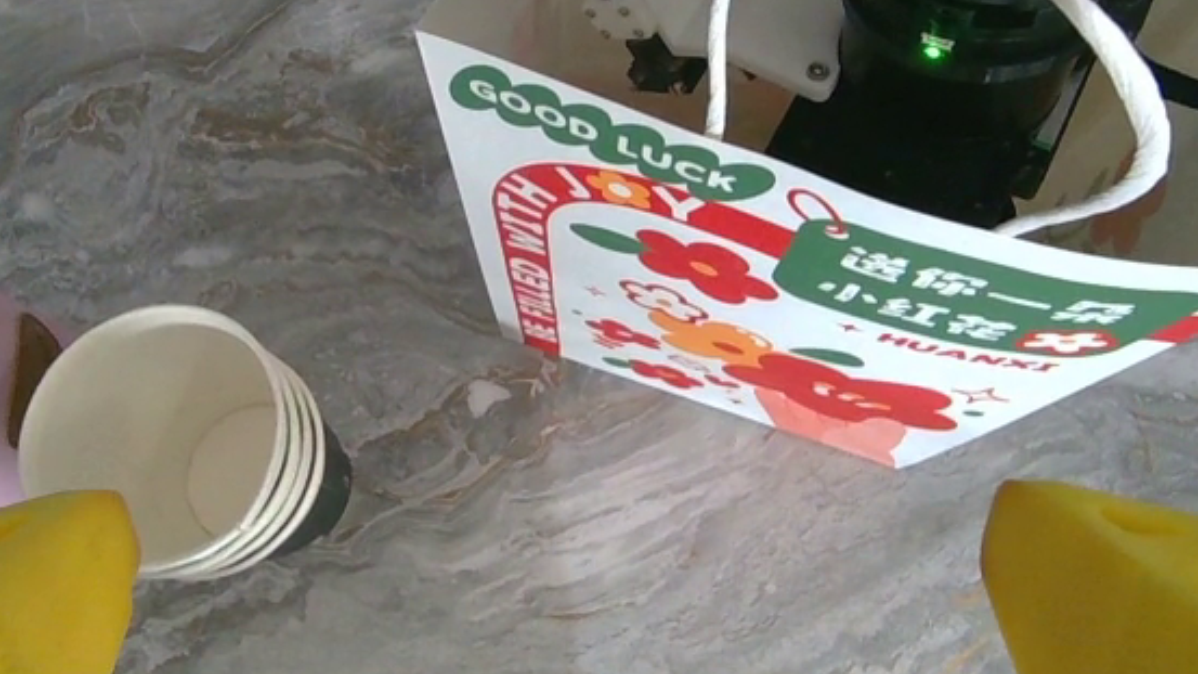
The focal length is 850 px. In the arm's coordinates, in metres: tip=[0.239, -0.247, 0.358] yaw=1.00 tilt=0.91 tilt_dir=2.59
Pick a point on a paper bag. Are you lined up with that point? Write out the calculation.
Paper bag: pixel (653, 254)
Spot straight below the gripper: (568, 610)
Gap right in the picture ≈ 0.030 m
Gap up in the picture ≈ 0.106 m
Picture right, in the arm's axes = (cos(yaw), sin(yaw)) = (cos(1.00), sin(1.00)) = (0.540, 0.841)
Picture up, in the arm's axes = (-sin(yaw), cos(yaw)) = (-0.841, 0.540)
Move = gap right * picture right + gap up * picture up = 0.030 * (0.540, 0.841) + 0.106 * (-0.841, 0.540) = (-0.073, 0.082) m
New position = tip + move = (0.239, -0.247) + (-0.073, 0.082) = (0.166, -0.165) m
Length of the move = sqrt((-0.073)^2 + 0.082^2) = 0.110 m
Lined up (within 0.02 m)? 0.110 >= 0.02, so no
